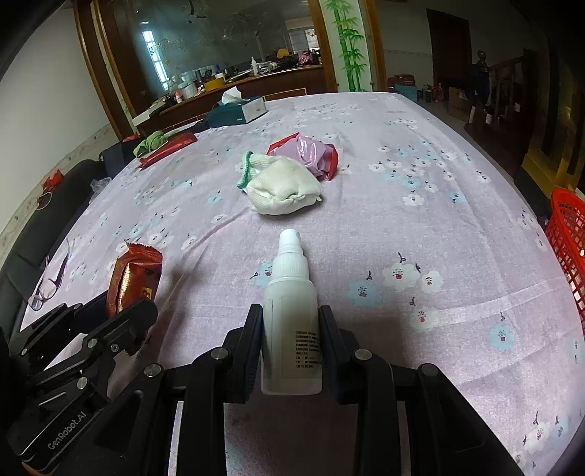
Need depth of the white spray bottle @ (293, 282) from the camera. Around 11.4 centimetres.
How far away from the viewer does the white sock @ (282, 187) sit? Around 16.6 centimetres.
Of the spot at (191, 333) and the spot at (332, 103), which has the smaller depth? The spot at (191, 333).
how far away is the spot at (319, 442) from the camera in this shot Around 8.3 centimetres.
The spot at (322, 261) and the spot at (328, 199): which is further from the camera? The spot at (328, 199).
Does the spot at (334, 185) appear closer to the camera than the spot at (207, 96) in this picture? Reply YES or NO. YES.
